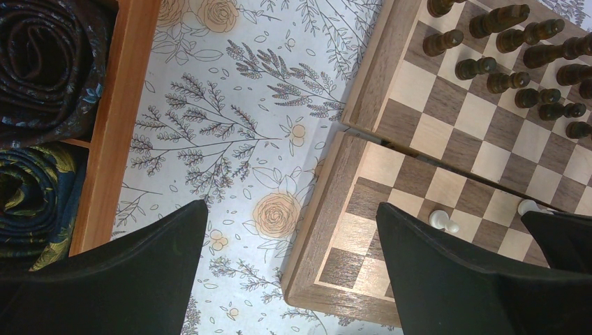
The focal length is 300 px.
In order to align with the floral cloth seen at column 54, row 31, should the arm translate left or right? Left.
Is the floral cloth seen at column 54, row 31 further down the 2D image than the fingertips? No.
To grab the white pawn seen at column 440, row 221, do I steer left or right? Right.
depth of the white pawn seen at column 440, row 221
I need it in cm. 24.3 centimeters.
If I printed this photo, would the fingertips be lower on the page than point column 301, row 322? No.
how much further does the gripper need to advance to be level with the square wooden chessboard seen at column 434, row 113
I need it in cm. 10.2 centimeters.
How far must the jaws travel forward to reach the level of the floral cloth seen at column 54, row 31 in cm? 8.9 centimeters.
